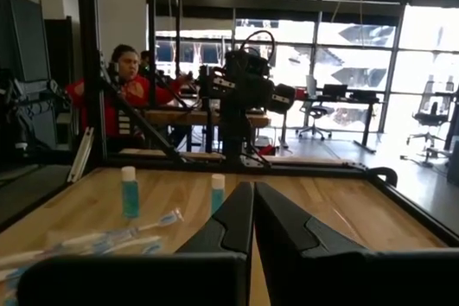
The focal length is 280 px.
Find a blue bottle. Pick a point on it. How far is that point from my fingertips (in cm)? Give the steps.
Where the fingertips would meet: pixel (258, 195), depth ≈ 10.9 cm
Blue bottle: pixel (130, 184), depth ≈ 49.3 cm
Ahead = object depth - fingertip depth = 49.3 - 10.9 = 38.4 cm
Right of the fingertips ≈ -18.8 cm
Down from the fingertips ≈ 4.7 cm
Distance = √(ahead² + right² + down²) = √(38.4² + (-18.8)² + 4.7²) = 43.0 cm
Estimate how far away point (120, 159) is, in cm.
76.0
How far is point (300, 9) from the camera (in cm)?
413.9
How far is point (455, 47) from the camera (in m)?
3.818
